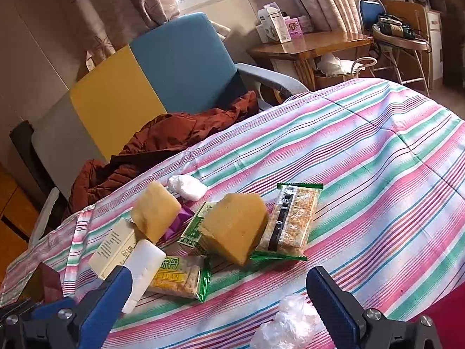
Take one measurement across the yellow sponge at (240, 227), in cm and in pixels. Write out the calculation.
Real size ≈ 6.5 cm
Edge pixels: (211, 209), (258, 239)
Size in the image = sqrt((258 - 211)^2 + (239 - 209)^2) = 56 px
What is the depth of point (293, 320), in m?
0.149
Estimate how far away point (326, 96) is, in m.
0.415
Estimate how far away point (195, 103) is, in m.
0.897
